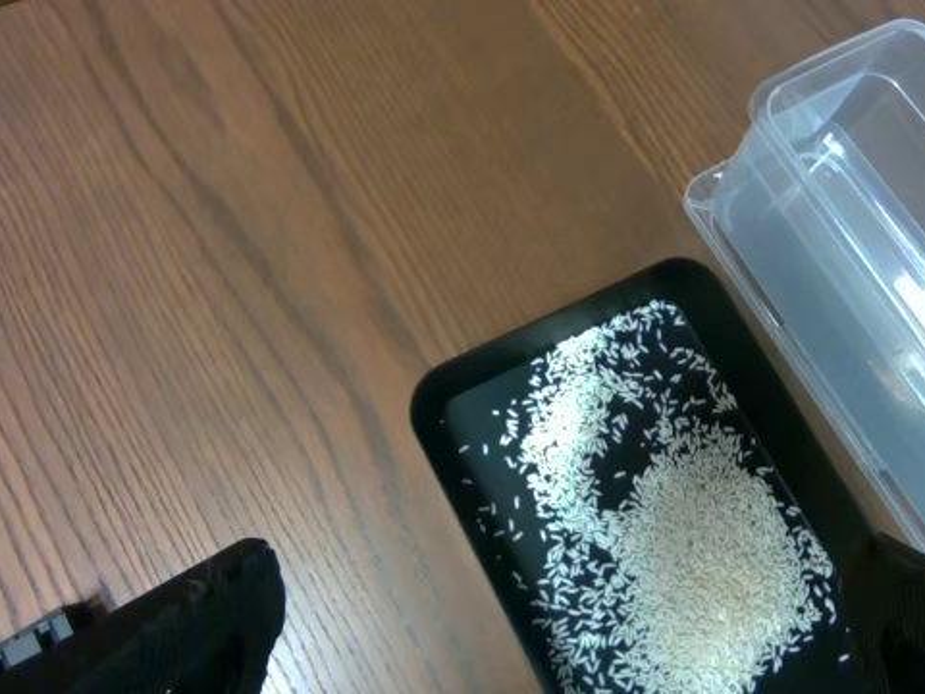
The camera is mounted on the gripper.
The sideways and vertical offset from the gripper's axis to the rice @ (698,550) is 8 cm to the right and 18 cm down.
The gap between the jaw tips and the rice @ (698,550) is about 27 cm.
